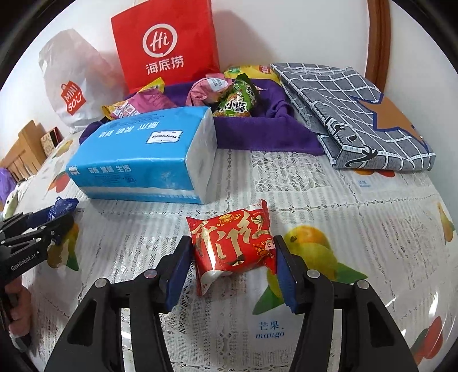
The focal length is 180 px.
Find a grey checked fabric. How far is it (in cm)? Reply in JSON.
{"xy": [320, 84], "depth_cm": 29.1}
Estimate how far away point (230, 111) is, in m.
0.21
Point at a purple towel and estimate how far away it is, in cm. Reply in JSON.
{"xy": [272, 128], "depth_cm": 17.6}
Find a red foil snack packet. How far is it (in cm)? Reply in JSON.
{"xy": [234, 242], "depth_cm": 10.1}
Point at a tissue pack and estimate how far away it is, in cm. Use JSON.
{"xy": [158, 155], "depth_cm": 11.1}
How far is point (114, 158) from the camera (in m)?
0.12
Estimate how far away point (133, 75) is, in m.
0.30
